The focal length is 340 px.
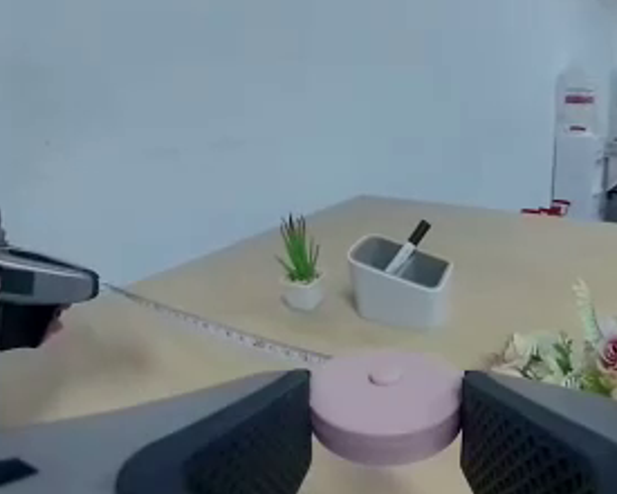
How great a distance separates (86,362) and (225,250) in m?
0.392

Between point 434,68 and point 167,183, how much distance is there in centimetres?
108.6

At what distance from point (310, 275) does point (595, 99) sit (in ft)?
8.250

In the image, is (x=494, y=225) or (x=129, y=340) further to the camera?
(x=494, y=225)

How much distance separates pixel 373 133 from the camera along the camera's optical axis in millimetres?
1132

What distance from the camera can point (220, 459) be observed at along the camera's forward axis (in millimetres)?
74

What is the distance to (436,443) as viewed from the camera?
0.104 metres

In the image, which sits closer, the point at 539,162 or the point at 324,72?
the point at 324,72

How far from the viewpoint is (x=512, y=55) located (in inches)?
56.92

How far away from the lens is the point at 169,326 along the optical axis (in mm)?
497

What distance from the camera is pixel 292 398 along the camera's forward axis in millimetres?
109

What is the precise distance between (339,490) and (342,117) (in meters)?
1.020

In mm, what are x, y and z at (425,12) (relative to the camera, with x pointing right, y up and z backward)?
(430, 933, -1096)

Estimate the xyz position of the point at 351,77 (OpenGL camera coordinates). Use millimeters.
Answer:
(125, 558, -1027)

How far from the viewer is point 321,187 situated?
3.564 ft

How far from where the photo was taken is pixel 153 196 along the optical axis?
0.846 m
